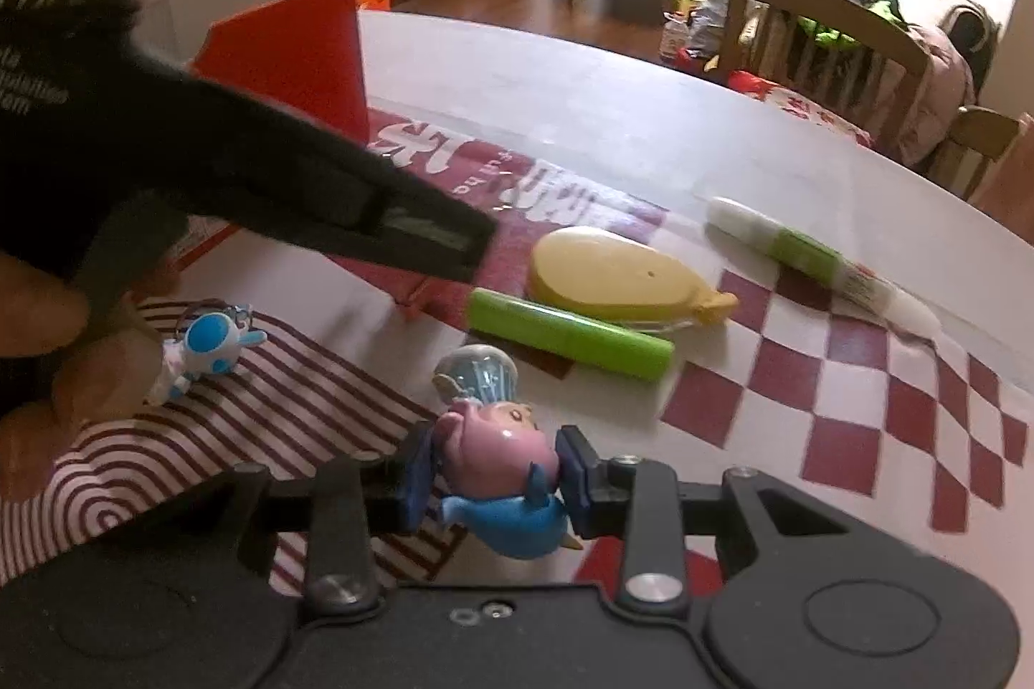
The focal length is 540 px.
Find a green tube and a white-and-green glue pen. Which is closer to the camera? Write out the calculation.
Green tube: at (587, 340), depth ≈ 19.6 cm
White-and-green glue pen: at (751, 227), depth ≈ 24.9 cm
Compare the depths: 19.6 < 24.9
Closer to the camera: green tube
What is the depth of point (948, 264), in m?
0.26
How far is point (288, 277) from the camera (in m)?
0.23
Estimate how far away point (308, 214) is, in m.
0.09
